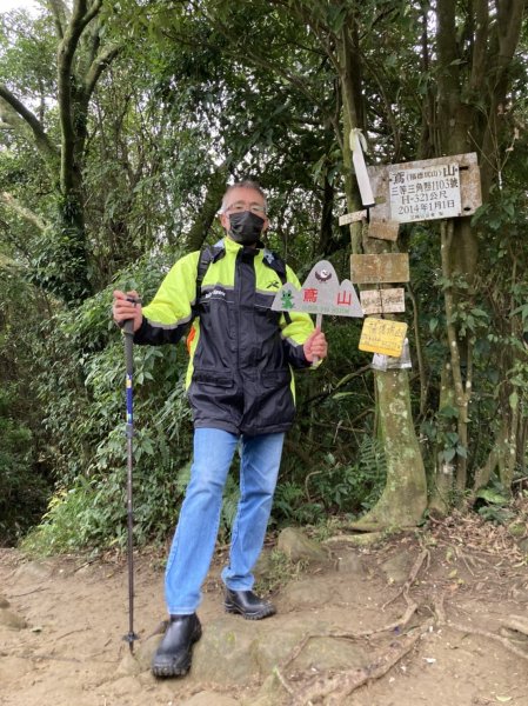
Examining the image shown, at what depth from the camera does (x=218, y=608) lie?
3332 mm

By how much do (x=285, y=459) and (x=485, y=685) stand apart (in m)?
2.50

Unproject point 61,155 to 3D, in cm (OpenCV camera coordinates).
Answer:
(-329, -320, 927)

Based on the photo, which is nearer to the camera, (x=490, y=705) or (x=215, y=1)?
(x=490, y=705)

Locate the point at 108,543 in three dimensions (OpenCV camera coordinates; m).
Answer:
(-1.27, 1.56, 4.68)

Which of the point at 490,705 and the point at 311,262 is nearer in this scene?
the point at 490,705

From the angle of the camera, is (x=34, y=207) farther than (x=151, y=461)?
Yes

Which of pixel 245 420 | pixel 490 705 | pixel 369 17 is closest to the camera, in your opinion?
pixel 490 705

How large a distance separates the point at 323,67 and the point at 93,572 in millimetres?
4665

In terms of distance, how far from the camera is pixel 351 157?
4000 mm

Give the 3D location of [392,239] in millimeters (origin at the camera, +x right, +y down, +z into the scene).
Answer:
(878, -777, 3910)

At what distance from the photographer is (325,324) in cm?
514

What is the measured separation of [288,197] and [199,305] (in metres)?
3.15

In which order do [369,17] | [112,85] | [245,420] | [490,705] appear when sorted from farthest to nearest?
[112,85], [369,17], [245,420], [490,705]

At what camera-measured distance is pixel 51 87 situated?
1102cm

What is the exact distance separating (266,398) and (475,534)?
5.90ft

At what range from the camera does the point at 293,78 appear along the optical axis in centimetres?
477

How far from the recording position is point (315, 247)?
18.9 feet

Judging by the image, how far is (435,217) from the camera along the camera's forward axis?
3.89m

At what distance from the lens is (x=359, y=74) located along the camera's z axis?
407 centimetres

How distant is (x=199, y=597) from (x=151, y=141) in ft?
22.0

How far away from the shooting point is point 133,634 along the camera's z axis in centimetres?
288

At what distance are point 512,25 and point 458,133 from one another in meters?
0.72
